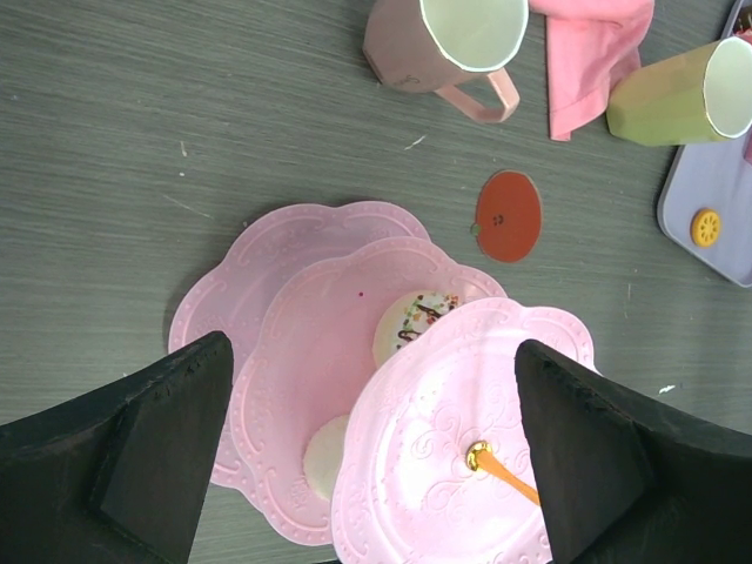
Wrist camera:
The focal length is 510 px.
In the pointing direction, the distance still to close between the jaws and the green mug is 31.6 cm.
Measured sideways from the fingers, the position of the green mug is 26.6 cm to the right.
